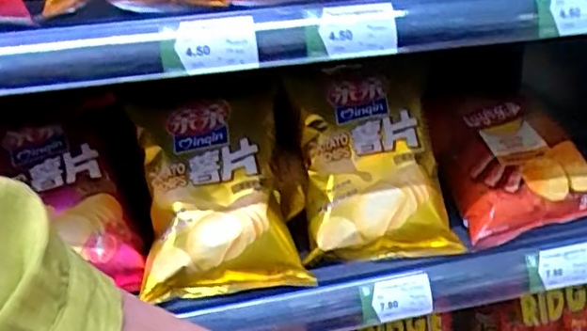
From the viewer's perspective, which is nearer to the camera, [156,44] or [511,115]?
[156,44]

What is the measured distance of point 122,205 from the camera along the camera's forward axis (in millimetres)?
608

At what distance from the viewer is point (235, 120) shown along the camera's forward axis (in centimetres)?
60.7

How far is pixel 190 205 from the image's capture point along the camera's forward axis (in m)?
0.56

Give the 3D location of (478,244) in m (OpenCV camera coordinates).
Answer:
(0.183, 0.078, 0.589)

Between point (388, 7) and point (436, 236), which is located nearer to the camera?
point (388, 7)

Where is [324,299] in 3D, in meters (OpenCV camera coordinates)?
(0.030, 0.132, 0.587)

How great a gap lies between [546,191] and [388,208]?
0.18 metres

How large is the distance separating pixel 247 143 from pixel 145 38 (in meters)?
0.17

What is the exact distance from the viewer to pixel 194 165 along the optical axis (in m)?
0.58

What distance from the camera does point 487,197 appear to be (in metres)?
0.61

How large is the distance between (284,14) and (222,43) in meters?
0.06

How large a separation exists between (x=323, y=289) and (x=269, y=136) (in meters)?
0.16

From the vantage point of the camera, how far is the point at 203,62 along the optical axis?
0.44 meters

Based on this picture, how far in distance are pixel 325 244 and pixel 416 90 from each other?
180 mm

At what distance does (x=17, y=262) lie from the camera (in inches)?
8.56

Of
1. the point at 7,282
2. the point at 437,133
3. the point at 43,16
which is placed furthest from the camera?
the point at 437,133

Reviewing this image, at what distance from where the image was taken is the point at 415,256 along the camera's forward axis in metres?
0.60

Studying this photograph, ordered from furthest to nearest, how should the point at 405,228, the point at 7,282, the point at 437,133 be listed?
1. the point at 437,133
2. the point at 405,228
3. the point at 7,282

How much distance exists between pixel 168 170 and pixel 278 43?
183mm

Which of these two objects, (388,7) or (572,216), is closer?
(388,7)

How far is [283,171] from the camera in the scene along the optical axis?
0.66m

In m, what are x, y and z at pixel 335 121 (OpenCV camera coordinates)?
(0.042, -0.044, 0.600)
